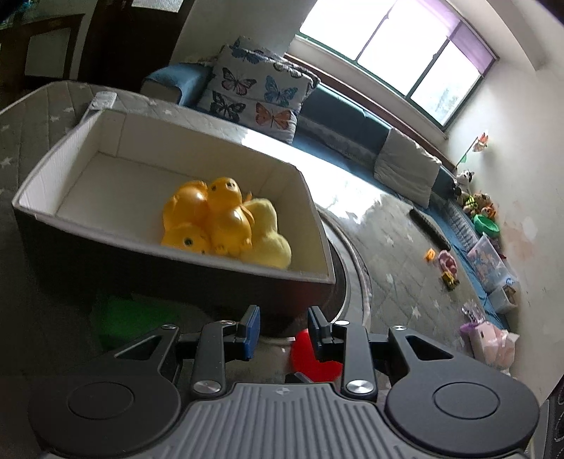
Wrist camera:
**Question:** Along the viewing direction, how far away is the yellow plush at pixel column 271, row 236? Answer in centimeters.
**Answer:** 24.4 cm

**Question:** For the white-lined box at pixel column 310, row 201 and the butterfly cushion at pixel column 254, row 92, whose distance to the camera is larger?
**Answer:** The butterfly cushion

**Question:** Is it point column 339, row 142 or point column 147, row 350 that's closer to the camera?
**Answer:** Point column 147, row 350

**Question:** Now find how far the yellow plush at pixel column 271, row 236 is from point column 339, row 142. Answer in centimeters.
**Answer:** 182.1 cm

**Question:** Is point column 71, row 237 farther from the camera than point column 286, row 392, or is it the other way around?
**Answer:** Point column 71, row 237

**Question:** Point column 479, row 348 is less than 81 cm from camera, true? True or false?
**Answer:** True

**Question:** Depth reading at point column 337, row 137? Answer in centimeters.
**Answer:** 181.5 cm

